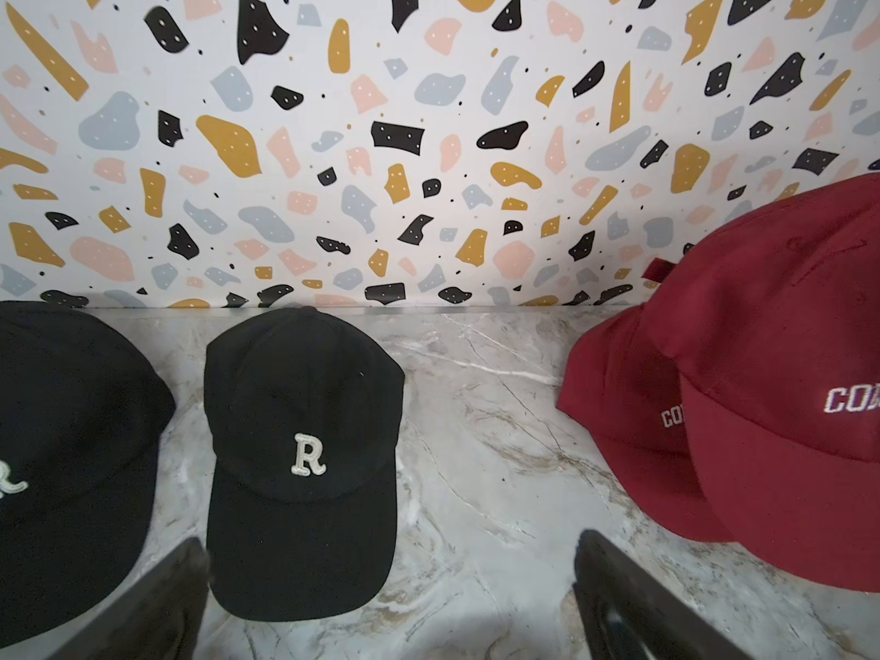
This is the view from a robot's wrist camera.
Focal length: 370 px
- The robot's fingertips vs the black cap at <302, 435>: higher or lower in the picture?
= lower
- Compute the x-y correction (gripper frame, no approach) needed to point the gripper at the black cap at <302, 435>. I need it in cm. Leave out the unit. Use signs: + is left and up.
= 7.0, -10.9
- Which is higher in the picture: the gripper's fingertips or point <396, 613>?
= the gripper's fingertips
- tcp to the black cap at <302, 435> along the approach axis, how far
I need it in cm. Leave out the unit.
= 17.3
